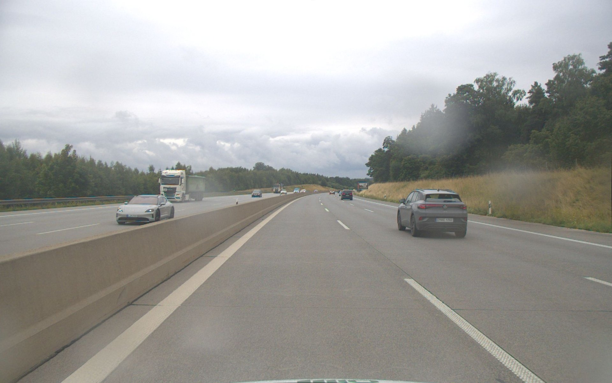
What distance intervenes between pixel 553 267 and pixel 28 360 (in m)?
9.80

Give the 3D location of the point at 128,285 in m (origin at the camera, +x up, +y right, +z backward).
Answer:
(-1.22, -2.41, -6.79)

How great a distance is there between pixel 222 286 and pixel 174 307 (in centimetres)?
153

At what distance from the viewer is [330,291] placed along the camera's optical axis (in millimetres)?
7927

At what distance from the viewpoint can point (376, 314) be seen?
6.41 meters

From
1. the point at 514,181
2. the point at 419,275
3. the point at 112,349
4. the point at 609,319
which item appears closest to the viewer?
the point at 112,349

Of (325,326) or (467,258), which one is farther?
(467,258)

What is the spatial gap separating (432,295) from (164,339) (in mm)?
4094

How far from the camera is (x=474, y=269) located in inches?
400

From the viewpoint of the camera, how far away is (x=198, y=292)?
7601 millimetres

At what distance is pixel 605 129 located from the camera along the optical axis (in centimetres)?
5003

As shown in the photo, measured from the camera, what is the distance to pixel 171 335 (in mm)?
5327

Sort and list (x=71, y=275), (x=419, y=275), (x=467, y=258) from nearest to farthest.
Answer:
(x=71, y=275)
(x=419, y=275)
(x=467, y=258)

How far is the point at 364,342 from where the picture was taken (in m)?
5.22

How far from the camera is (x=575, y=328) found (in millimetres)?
5925

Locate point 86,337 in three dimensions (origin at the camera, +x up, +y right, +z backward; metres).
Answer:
(-1.44, -2.28, -5.23)

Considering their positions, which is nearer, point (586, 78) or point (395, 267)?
point (395, 267)

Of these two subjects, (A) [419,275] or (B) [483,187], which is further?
(B) [483,187]

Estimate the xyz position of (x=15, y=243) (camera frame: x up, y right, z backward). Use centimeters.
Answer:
(-169, -961, -1670)

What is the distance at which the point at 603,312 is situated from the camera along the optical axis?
22.0 ft

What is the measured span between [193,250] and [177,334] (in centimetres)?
557

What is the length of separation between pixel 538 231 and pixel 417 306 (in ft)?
51.8

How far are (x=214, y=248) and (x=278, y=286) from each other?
5394 millimetres
